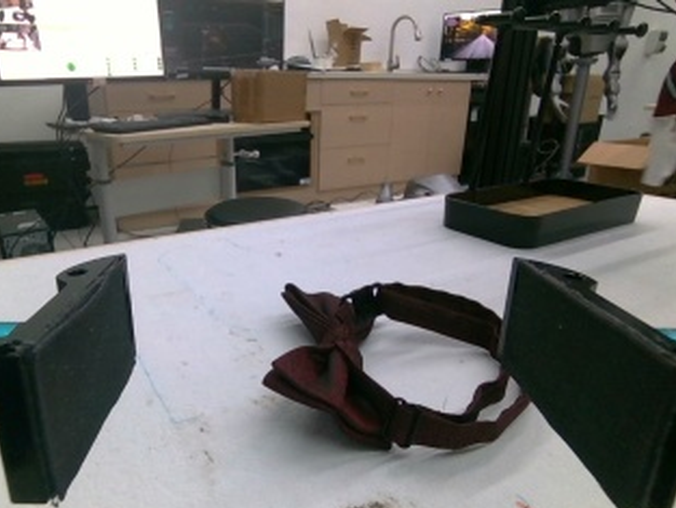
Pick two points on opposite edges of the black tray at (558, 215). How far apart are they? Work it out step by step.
Real span: about 20.2 cm
Edges: (446, 226), (641, 199)
Span in pixels = sqrt((641 - 446)^2 + (226 - 199)^2) = 197 px
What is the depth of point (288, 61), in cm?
283.6
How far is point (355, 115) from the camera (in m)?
2.95
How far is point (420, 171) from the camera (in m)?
3.28
